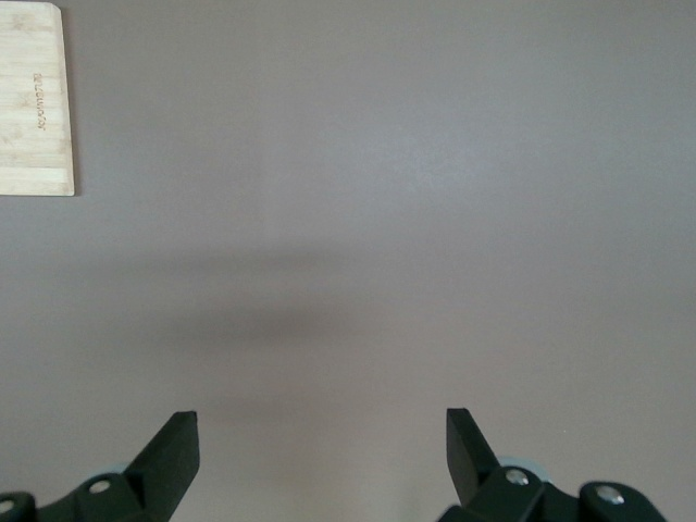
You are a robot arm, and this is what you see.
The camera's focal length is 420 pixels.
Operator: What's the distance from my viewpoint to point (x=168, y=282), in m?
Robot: roughly 0.589 meters
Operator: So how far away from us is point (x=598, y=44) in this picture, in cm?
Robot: roughly 54.0 centimeters
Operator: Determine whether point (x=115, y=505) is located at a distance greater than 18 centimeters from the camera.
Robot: no
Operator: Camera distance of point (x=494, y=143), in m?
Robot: roughly 0.559 meters
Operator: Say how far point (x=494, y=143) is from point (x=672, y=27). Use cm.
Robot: roughly 26.4 centimeters
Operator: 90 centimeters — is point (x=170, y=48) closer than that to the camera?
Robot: yes
